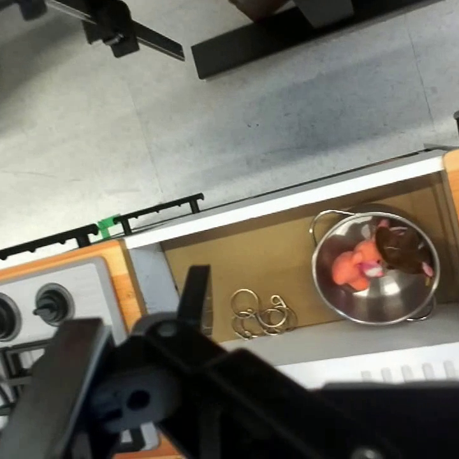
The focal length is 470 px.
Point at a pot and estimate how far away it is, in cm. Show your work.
Pixel: (391, 301)
Opposite edges: (311, 266), (440, 270)
Apparent size = √((440 - 311)² + (270 - 266)²) = 129 px
Physical size ≈ 12.5 cm
Depth = focal length · physical size / apparent size = 470 · 12.5 / 129 = 45.5 cm
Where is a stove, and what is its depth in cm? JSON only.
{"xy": [27, 335], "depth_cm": 52.2}
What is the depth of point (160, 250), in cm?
55.7
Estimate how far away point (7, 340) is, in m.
0.53
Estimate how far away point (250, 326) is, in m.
0.57
